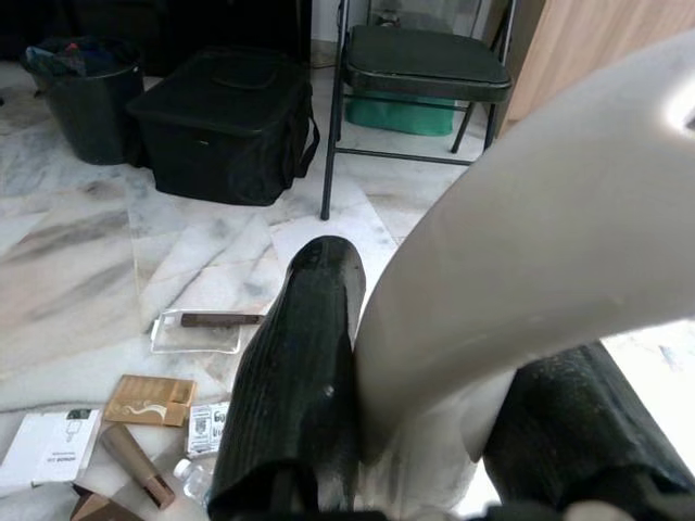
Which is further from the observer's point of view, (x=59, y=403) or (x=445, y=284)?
(x=59, y=403)

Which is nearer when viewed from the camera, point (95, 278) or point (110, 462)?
point (110, 462)

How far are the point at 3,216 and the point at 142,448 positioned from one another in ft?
2.285

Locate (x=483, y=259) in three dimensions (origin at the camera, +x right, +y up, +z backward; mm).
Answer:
(19, -1, -60)

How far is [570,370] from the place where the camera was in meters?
0.064

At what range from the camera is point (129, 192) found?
1.099 metres

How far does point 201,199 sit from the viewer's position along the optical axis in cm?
110.0

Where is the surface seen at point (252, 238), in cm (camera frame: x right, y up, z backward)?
(-22.1, 3.4, -102.5)

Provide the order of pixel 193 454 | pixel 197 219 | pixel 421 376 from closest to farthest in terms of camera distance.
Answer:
pixel 421 376 < pixel 193 454 < pixel 197 219

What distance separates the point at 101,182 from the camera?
1.116 m

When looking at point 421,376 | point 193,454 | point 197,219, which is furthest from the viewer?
point 197,219

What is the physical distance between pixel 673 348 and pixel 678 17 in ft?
3.025

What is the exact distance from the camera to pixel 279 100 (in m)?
1.056

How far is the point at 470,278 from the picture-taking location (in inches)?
2.42

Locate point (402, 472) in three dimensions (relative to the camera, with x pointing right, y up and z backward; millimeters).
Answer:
(9, -35, -68)

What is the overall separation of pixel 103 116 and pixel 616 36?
141.1 cm

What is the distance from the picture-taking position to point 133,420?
701 mm

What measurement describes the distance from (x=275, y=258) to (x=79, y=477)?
52.6 cm

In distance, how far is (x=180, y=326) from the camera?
84.8 cm

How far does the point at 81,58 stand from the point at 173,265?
55.5cm

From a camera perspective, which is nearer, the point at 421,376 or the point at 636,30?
the point at 421,376

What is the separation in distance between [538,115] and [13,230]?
3.939ft

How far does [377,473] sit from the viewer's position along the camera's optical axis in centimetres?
7.1
